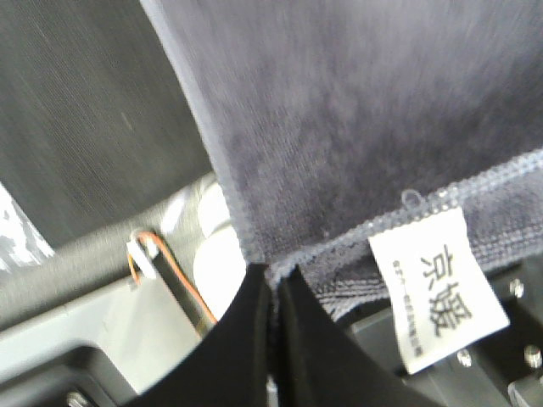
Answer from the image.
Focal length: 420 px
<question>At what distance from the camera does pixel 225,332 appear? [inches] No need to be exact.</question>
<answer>3 in.</answer>
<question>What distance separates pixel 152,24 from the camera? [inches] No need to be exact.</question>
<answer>9 in.</answer>
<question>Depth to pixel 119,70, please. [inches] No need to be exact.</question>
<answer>9 in.</answer>
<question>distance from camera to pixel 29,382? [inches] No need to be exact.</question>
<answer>10 in.</answer>
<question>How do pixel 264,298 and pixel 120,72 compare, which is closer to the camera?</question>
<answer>Pixel 264,298.</answer>
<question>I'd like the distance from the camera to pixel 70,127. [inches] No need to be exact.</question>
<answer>10 in.</answer>
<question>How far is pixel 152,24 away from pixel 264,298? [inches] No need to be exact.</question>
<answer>7 in.</answer>
